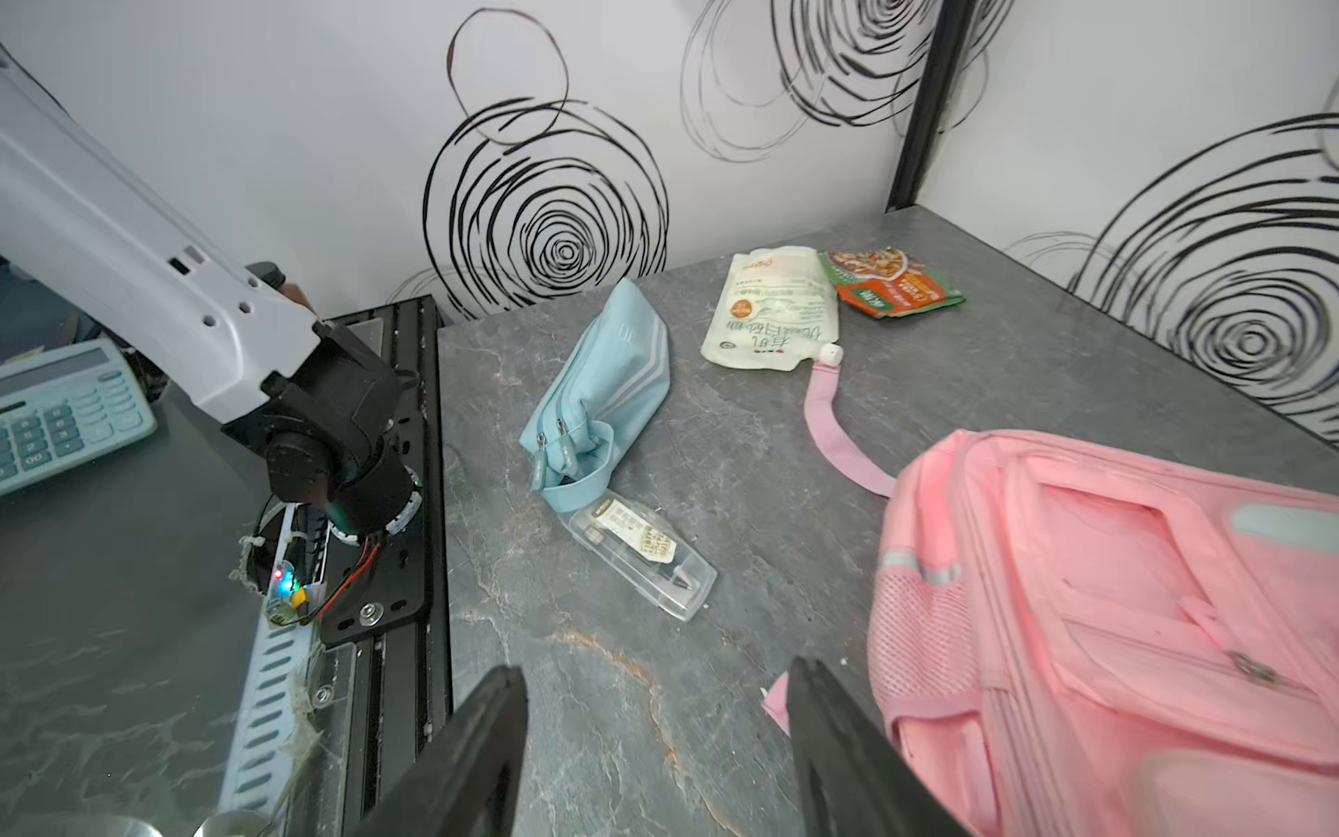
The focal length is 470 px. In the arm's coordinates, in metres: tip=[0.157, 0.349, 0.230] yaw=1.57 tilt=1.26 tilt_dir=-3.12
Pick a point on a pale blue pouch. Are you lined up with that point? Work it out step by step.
Pale blue pouch: at (602, 399)
Where the gripper would land if lowered straight down: (678, 831)
Gap right in the image ≈ -0.048 m
Gap up in the image ≈ 0.245 m
Image right, in the arm's axes = (cos(yaw), sin(yaw)) = (cos(1.57), sin(1.57)) = (0.001, 1.000)
Image up, in the arm's axes = (-sin(yaw), cos(yaw)) = (-1.000, 0.001)
Move = gap right · image right + gap up · image up = -0.048 · (0.001, 1.000) + 0.245 · (-1.000, 0.001) = (-0.245, -0.048) m
New position = tip + move = (0.157, 0.349) + (-0.245, -0.048) = (-0.088, 0.301) m
Distance to move = √((-0.245)² + (-0.048)²) = 0.250 m
Lined up (within 0.02 m)? 0.250 ≥ 0.02, so no
